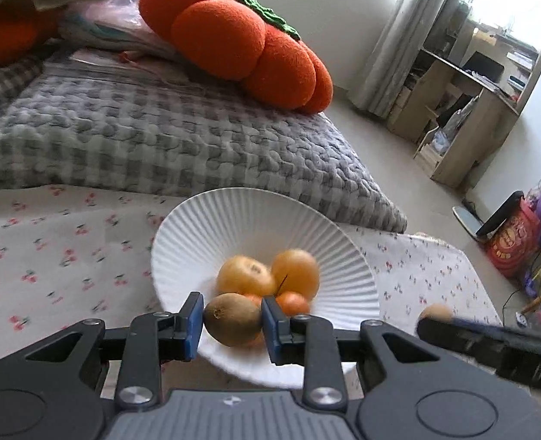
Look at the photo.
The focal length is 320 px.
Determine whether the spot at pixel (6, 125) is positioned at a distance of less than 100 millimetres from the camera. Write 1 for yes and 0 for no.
0

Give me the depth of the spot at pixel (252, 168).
376 millimetres

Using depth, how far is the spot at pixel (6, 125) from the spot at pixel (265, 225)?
316 millimetres

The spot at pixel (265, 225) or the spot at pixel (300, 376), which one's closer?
The spot at pixel (300, 376)

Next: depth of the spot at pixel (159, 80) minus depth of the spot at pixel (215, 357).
219 millimetres

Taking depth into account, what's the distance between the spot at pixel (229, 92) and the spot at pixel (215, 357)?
396 millimetres

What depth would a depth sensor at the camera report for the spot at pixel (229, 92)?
468 millimetres

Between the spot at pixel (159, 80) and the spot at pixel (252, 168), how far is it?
203 millimetres

